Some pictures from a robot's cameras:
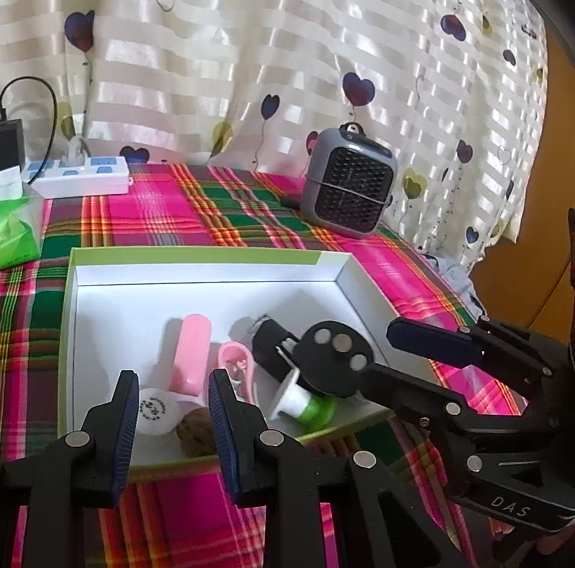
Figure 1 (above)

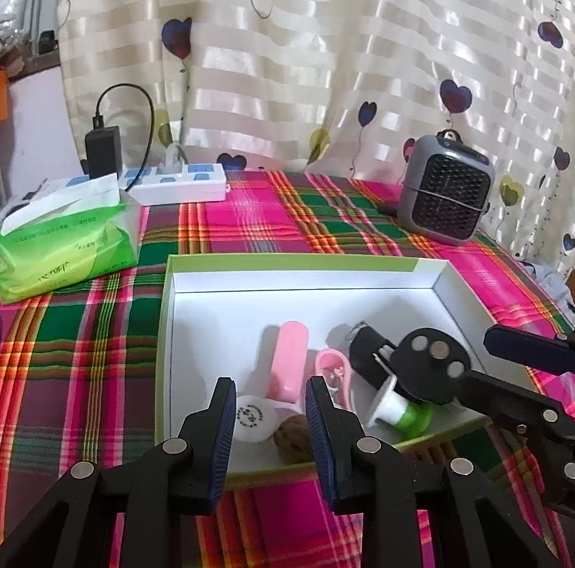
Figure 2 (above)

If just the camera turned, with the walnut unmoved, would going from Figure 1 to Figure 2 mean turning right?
no
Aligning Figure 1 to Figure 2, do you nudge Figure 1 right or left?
right
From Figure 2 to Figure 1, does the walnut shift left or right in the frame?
left
